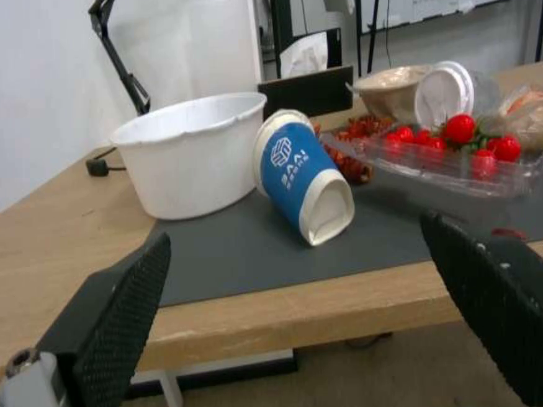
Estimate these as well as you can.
The depth of the blue cup near [302, 178] is 0.295 meters.
The spot at [418, 11] has a depth from the camera of 2.396 meters.
The spot at [486, 258] lies at roughly 0.085 meters from the camera.
In the comparison between the spot at [373, 314] and the spot at [290, 229], the closer to the camera is the spot at [373, 314].
